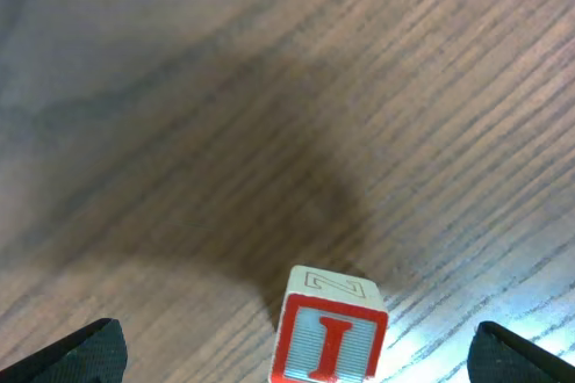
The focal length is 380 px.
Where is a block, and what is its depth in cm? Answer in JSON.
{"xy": [332, 316], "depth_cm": 10.5}
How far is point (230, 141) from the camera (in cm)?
13.4
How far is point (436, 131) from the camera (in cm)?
12.9
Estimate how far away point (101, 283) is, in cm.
14.1
